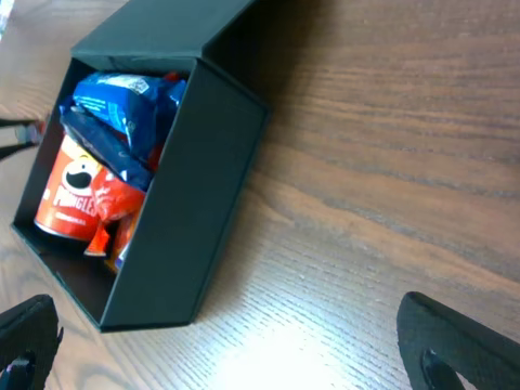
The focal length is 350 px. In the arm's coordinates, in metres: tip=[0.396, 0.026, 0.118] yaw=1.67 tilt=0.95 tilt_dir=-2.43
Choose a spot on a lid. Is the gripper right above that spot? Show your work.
Lid: at (154, 28)
Where the gripper would land: (373, 311)
Offset right in the picture ≈ -0.120 m
Offset up in the picture ≈ 0.209 m
Picture right, in the arm's axes = (cos(yaw), sin(yaw)) = (cos(1.67), sin(1.67)) = (-0.099, 0.995)
Picture up, in the arm's axes = (-sin(yaw), cos(yaw)) = (-0.995, -0.099)
Move = offset right × picture right + offset up × picture up = -0.120 × (-0.099, 0.995) + 0.209 × (-0.995, -0.099) = (-0.196, -0.140) m
New position = tip + move = (0.396, 0.026) + (-0.196, -0.140) = (0.200, -0.114) m
Length of the move = √((-0.196)² + (-0.140)²) = 0.241 m
Lined up (within 0.02 m)? 0.241 ≥ 0.02, so no
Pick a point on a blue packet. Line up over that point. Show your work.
Blue packet: at (89, 131)
Where the gripper would land: (373, 311)
Offset right in the picture ≈ -0.163 m
Offset up in the picture ≈ 0.126 m
Picture right, in the arm's axes = (cos(yaw), sin(yaw)) = (cos(1.67), sin(1.67)) = (-0.099, 0.995)
Picture up, in the arm's axes = (-sin(yaw), cos(yaw)) = (-0.995, -0.099)
Move = offset right × picture right + offset up × picture up = -0.163 × (-0.099, 0.995) + 0.126 × (-0.995, -0.099) = (-0.109, -0.175) m
New position = tip + move = (0.396, 0.026) + (-0.109, -0.175) = (0.287, -0.149) m
Length of the move = √((-0.109)² + (-0.175)²) = 0.206 m
Lined up to begin with (within 0.02 m)? 0.206 ≥ 0.02, so no
